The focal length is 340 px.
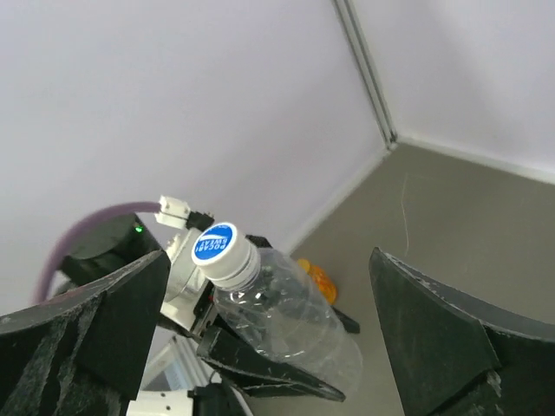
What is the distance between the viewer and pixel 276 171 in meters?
0.829

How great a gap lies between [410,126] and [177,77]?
1.971 ft

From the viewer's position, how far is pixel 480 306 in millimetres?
88

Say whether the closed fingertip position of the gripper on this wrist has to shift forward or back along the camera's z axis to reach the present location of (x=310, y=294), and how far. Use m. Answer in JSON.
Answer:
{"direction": "forward", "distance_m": 0.061}

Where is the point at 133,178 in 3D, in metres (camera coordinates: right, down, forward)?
(-0.280, -0.064, 0.656)

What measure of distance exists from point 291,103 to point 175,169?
11.93 inches

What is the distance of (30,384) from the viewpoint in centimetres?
6.5

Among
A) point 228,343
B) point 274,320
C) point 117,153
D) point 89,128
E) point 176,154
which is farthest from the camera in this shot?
point 176,154

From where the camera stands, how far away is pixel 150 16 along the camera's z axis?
0.570 meters

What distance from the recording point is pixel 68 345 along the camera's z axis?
0.252 ft

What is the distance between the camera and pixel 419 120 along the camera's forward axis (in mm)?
852

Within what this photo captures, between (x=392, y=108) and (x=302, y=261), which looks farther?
(x=392, y=108)

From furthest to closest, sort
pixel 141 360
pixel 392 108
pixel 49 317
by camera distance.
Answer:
pixel 392 108, pixel 141 360, pixel 49 317

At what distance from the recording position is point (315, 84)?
79.3 cm

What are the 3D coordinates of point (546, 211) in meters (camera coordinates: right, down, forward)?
(0.492, 0.000, 0.614)

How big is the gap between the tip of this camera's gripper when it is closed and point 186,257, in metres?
0.076

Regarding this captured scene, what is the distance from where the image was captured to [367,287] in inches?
27.13

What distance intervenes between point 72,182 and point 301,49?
53.5 centimetres

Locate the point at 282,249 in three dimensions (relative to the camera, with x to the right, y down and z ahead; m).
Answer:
(0.014, 0.106, 0.943)

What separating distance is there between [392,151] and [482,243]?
0.365 m

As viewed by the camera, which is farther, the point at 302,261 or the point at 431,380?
the point at 302,261

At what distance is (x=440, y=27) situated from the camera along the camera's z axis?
62.6 centimetres

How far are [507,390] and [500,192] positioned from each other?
2.442 ft

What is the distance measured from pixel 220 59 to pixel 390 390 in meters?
0.668

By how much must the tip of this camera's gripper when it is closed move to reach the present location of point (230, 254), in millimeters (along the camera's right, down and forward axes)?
(-20, 2, 25)

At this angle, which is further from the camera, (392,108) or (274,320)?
(392,108)

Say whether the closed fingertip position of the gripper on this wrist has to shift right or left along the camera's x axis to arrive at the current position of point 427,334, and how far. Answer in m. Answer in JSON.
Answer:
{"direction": "right", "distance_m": 0.046}
